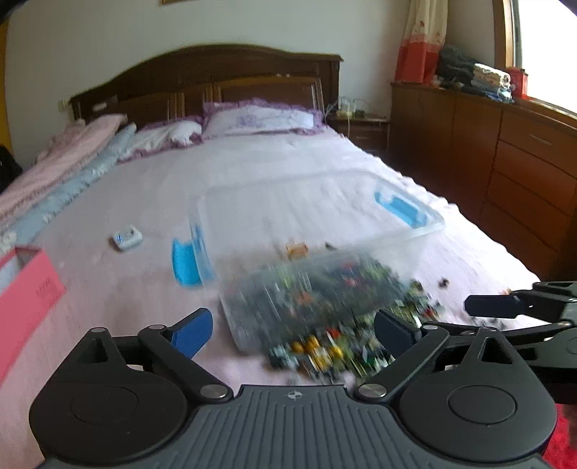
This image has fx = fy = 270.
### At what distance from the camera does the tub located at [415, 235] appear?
1 foot

